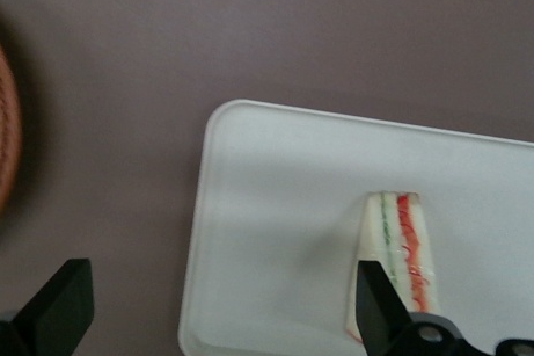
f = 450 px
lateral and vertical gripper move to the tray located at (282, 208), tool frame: 3.3 centimeters right / 7.3 centimeters down.
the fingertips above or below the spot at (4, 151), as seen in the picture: Below.
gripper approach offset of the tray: 25.7 centimeters.
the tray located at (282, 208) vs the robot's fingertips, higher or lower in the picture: Higher.
